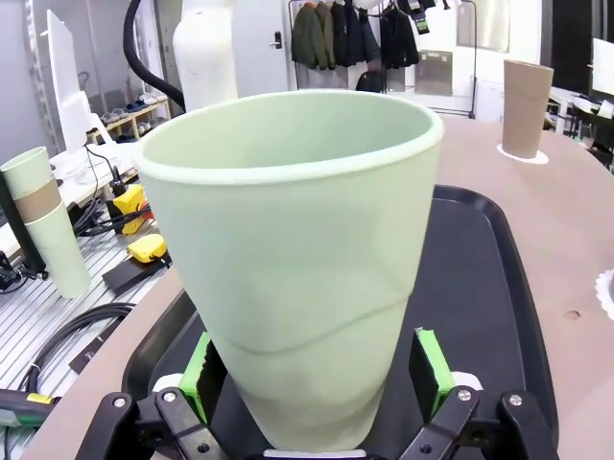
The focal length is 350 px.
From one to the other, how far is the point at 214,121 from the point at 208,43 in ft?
1.622

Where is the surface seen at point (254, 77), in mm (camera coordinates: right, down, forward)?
(-649, -1924, 3807)

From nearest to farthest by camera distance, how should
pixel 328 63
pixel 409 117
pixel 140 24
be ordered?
1. pixel 409 117
2. pixel 140 24
3. pixel 328 63

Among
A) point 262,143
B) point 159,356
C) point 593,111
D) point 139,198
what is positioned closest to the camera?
point 262,143

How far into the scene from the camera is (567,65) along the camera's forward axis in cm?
292.0

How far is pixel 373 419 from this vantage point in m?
0.160

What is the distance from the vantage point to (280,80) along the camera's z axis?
3.764m

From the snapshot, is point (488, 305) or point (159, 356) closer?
point (159, 356)

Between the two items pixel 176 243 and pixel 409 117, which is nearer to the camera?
pixel 176 243

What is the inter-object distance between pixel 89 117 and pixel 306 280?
109.8cm

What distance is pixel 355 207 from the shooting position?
66 mm

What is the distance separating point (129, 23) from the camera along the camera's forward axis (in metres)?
0.509

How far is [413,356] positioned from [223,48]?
571 mm

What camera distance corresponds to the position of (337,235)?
6.8 centimetres

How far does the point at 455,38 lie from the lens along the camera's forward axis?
3.209 metres

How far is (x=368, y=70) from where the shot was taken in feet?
11.338

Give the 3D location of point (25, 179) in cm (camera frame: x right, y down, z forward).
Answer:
(-40.2, -8.4, 37.1)

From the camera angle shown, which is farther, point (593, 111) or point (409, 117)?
point (593, 111)

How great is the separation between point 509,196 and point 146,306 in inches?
16.48

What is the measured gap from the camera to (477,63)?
326.6cm

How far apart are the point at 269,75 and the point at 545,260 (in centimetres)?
404.7

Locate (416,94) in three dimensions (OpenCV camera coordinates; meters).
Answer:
(1.240, -1.669, 3.658)

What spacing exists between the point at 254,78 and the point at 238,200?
13.968 ft
